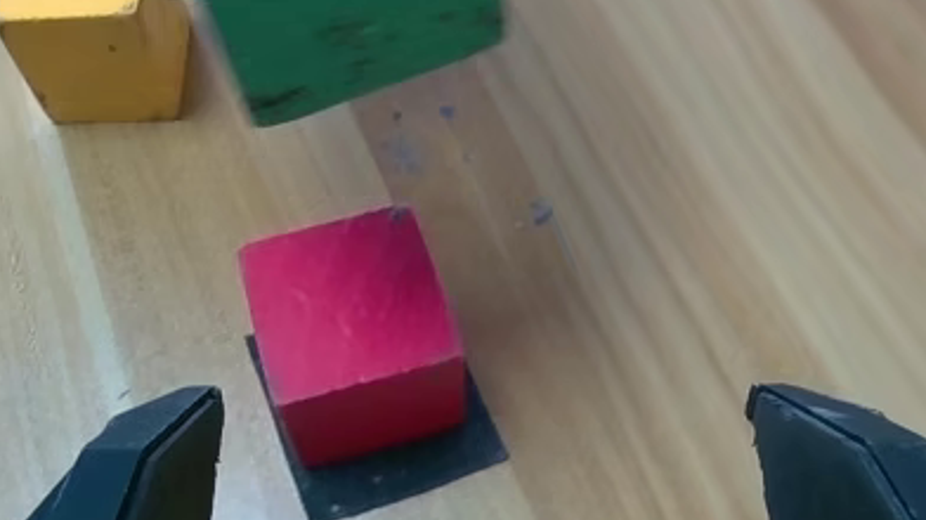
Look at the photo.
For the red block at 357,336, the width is 1.6 in.
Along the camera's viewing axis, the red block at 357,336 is 7.9 in out.
